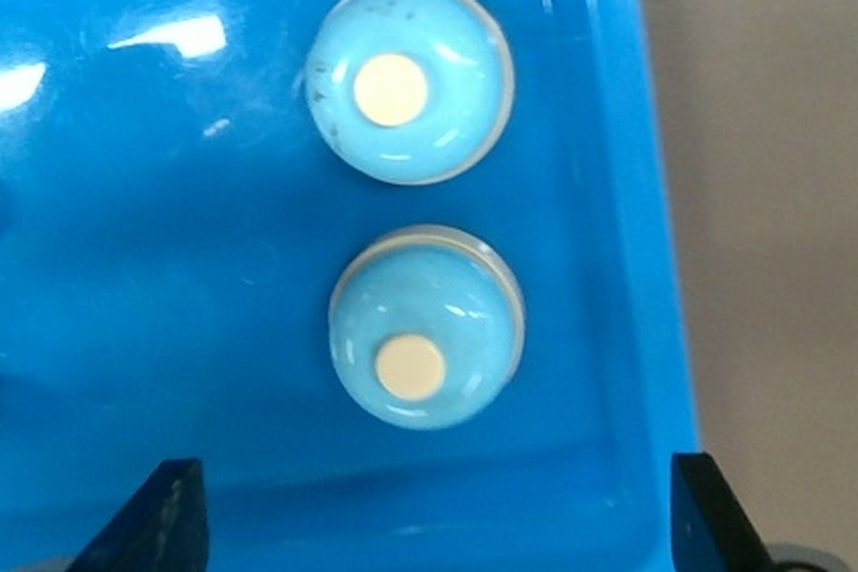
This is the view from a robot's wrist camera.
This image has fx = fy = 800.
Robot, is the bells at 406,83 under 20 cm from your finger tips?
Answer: Yes
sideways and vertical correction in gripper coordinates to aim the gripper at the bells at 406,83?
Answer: Left 1.1 cm / up 8.0 cm
